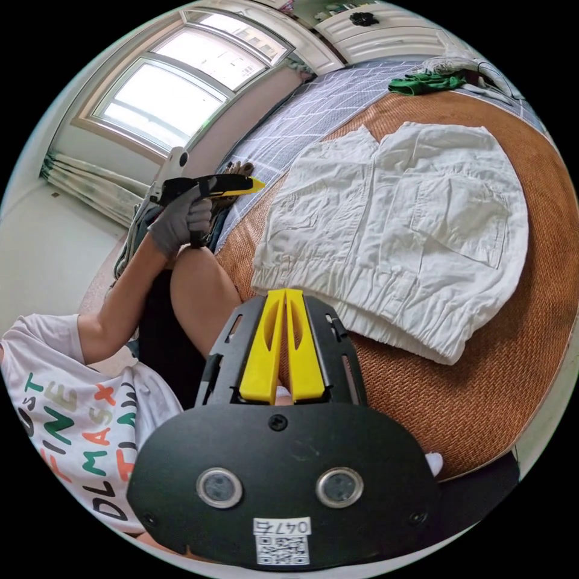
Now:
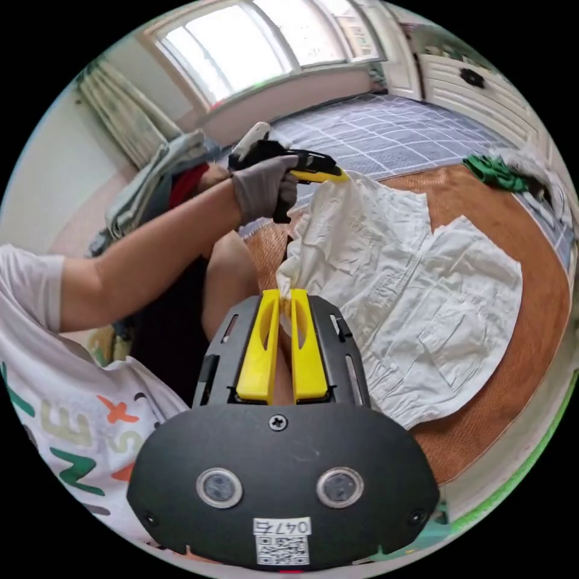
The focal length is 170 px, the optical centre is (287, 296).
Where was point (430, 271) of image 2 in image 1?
[391, 169]
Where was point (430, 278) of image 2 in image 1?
[394, 175]
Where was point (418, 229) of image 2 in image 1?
[366, 149]
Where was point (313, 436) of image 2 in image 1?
on the gripper
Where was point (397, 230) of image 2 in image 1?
[345, 161]
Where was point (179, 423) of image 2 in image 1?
on the gripper
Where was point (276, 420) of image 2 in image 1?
on the gripper
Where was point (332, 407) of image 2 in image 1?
on the gripper
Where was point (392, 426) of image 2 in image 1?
on the gripper
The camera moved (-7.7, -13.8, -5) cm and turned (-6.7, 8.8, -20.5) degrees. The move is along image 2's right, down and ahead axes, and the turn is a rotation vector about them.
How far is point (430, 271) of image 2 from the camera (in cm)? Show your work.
In image 1: (391, 169)
Lens distortion: too large to triangulate
Depth by eye: about 29.1 cm
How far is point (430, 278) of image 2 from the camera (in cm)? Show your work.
In image 1: (394, 175)
Lens distortion: too large to triangulate
Depth by eye: about 28.7 cm
